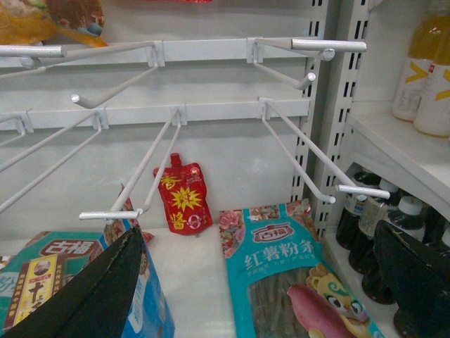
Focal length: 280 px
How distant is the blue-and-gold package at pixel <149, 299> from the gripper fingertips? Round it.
roughly 31 centimeters
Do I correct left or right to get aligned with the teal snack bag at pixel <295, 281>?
right
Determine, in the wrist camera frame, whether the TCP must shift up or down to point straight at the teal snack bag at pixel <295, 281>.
down
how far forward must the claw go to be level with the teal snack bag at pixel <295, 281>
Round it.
roughly 21 centimeters
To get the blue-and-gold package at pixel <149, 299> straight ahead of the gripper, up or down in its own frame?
down
